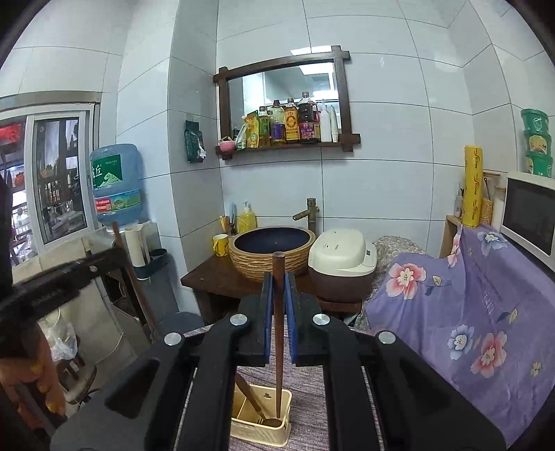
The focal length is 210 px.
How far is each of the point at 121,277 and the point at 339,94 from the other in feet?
4.407

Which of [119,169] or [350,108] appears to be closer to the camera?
[119,169]

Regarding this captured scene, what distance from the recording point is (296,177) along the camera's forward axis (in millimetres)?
1094

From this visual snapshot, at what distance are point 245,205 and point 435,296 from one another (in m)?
1.019

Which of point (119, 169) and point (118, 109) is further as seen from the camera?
point (118, 109)

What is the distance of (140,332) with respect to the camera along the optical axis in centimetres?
84.0

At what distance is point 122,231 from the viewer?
30.81 inches

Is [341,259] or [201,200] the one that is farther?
[201,200]

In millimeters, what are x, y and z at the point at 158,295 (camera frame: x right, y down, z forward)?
(-632, 375, 955)

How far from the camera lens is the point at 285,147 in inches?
38.85

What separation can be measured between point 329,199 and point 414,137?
0.563 meters

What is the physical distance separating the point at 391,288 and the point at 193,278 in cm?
83.1

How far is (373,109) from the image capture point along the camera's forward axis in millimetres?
868

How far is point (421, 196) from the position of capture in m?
0.906

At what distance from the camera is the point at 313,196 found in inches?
43.08

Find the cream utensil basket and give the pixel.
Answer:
[257, 428]

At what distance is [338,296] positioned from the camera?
0.669m

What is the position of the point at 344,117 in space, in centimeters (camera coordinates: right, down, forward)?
(31.9, -51.7, 90.3)
